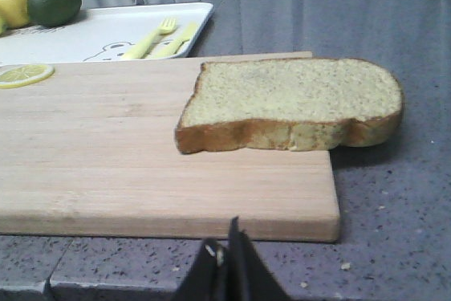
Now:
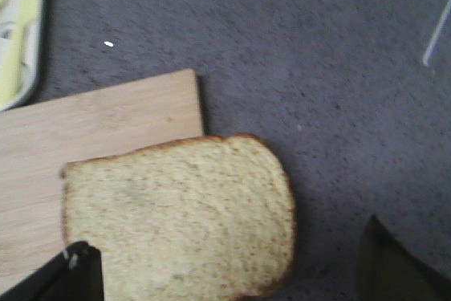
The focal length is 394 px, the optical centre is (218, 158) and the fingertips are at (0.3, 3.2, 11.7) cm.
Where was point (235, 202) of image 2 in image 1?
[346, 82]
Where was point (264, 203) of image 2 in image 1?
[373, 85]
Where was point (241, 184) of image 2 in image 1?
[353, 76]
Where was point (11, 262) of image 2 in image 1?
[140, 112]
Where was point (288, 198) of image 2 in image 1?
[395, 86]
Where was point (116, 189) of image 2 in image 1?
[244, 72]
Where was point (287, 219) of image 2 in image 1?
[395, 93]
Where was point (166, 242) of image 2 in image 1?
[282, 92]
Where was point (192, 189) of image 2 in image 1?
[309, 75]
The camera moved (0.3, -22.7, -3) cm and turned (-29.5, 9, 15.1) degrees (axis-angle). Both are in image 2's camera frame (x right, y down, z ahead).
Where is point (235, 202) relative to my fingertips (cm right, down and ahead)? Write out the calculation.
Same point in image 1: (346, 82)
Lens distortion: small
With the camera's turn undone = (346, 82) rotated by (29.5, -9, -15.1) degrees = (246, -201)
Disparity in y = -201 − 202 = -403 px
Pixels from centre = -201 − 158 = -359 px
Depth = (focal length × move down − pixels from centre × move ahead) / disparity = (394 × (-22.7) − (-359) × (-3)) / (-403) = (-8943.8 − 1077) / (-403) = -10020.8 / (-403) = 24.9 cm
Right of the camera = (x − centre x) × depth / focal length = (235 − 218) × 24.9 / 394 = 1.1 cm
Down from the camera = (y − centre y) × depth / focal length = (202 − 158) × 24.9 / 394 = 2.8 cm
From the fingertips = (right, down, depth) − fingertips = (1.1, 2.8, 24.9) − (0.3, 3.2, 11.7) = (0.8, -0.4, 13.2) cm
If I closed now, would that point be between the fingertips? no
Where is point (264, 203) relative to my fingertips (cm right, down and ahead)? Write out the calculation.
Same point in image 1: (373, 85)
Lens distortion: small
With the camera's turn undone = (373, 85) rotated by (29.5, -9, -15.1) degrees = (279, -204)
Disparity in y = -204 − 203 = -407 px
Pixels from centre = -204 − 158 = -362 px
Depth = (focal length × move down − pixels from centre × move ahead) / disparity = (394 × (-22.7) − (-362) × (-3)) / (-407) = (-8943.8 − 1086) / (-407) = -10029.8 / (-407) = 24.6 cm
Right of the camera = (x − centre x) × depth / focal length = (264 − 218) × 24.6 / 394 = 2.9 cm
Down from the camera = (y − centre y) × depth / focal length = (203 − 158) × 24.6 / 394 = 2.8 cm
From the fingertips = (right, down, depth) − fingertips = (2.9, 2.8, 24.6) − (0.3, 3.2, 11.7) = (2.6, -0.4, 12.9) cm
If I closed now, would that point be between the fingertips? no
